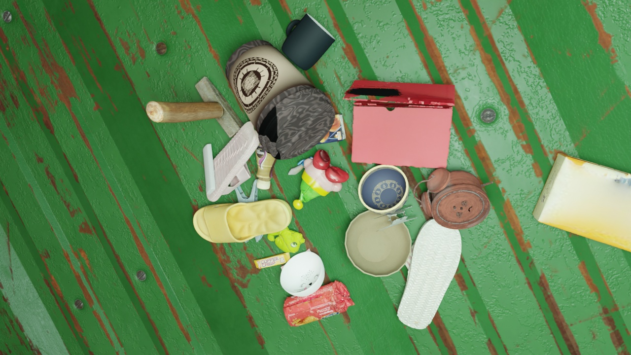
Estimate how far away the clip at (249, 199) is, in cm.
113.6
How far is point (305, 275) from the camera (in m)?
1.074
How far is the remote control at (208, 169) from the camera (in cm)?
111.3
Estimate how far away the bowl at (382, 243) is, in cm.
104.0
